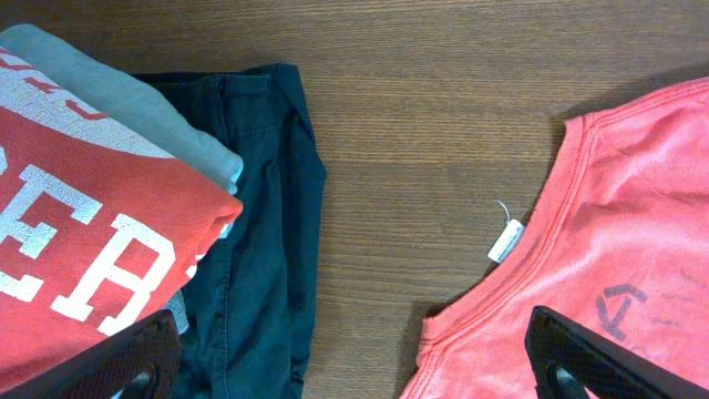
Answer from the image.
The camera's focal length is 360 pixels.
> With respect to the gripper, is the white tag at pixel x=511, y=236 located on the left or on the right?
The white tag at pixel x=511, y=236? right.
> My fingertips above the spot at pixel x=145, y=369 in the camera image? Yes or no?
Yes.
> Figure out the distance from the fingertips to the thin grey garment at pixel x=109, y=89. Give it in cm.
Looks like 20.0 cm.
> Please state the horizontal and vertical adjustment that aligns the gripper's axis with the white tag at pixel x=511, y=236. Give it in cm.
The alignment correction needed for the white tag at pixel x=511, y=236 in the end effector's frame is 10.9 cm to the right and 6.2 cm down.
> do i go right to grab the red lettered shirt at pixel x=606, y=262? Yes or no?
Yes.
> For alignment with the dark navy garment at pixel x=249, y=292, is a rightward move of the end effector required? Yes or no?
No.
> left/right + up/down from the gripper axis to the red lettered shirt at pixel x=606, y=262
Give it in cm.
Shift 17.1 cm to the right and 7.2 cm down.
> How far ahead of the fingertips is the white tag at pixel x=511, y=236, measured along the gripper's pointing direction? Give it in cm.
Around 14.5 cm to go.
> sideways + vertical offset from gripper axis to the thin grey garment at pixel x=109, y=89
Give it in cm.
To line the gripper up with the thin grey garment at pixel x=109, y=89 in its own frame, it should move 13.9 cm to the left and 4.0 cm up.
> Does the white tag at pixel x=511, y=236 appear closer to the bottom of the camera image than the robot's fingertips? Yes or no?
No.
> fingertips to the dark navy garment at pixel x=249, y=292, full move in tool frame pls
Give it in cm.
Using the gripper's own axes, the move from the fingertips to the dark navy garment at pixel x=249, y=292 is 6.6 cm to the left, 7.7 cm down and 10.5 cm forward.
